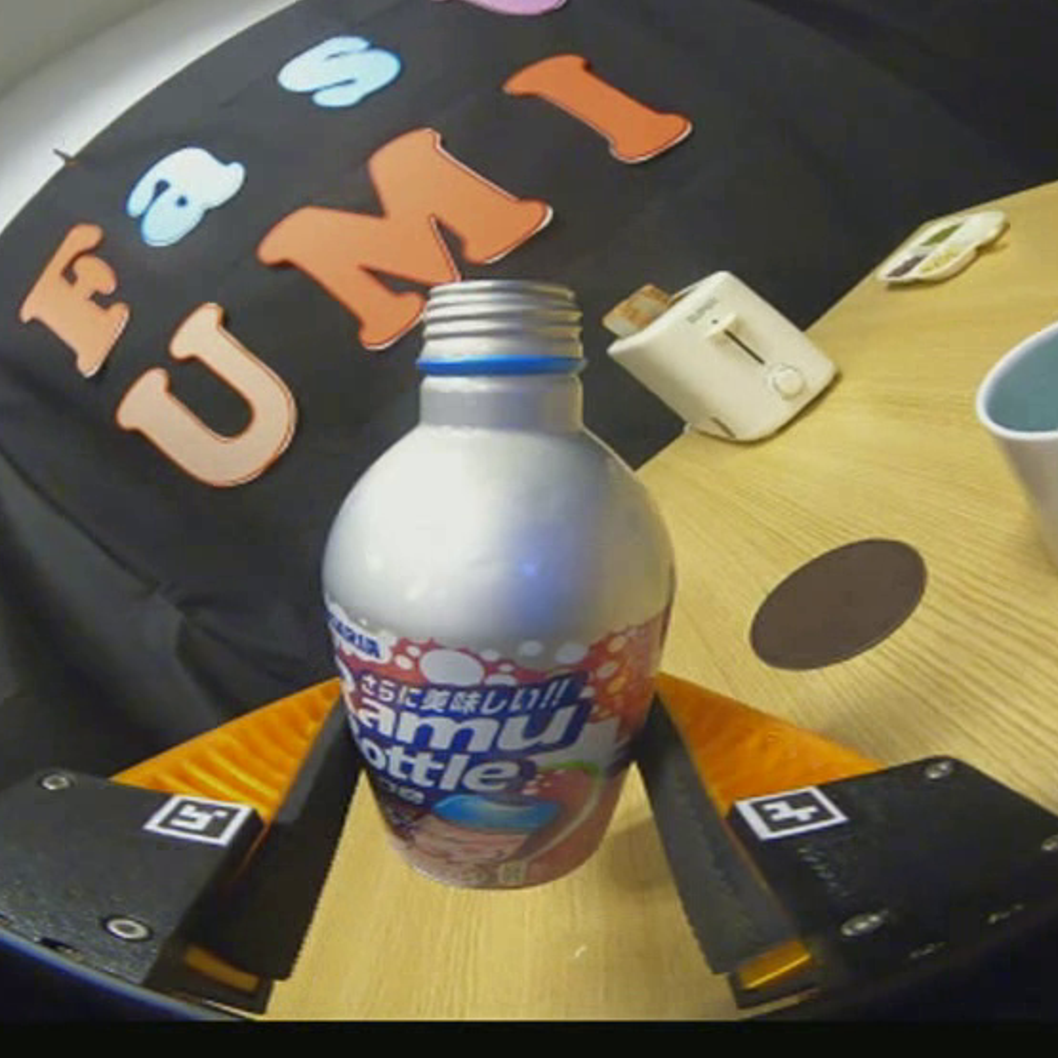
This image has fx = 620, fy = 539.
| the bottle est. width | 6.0 centimetres. |
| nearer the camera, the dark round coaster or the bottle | The bottle. |
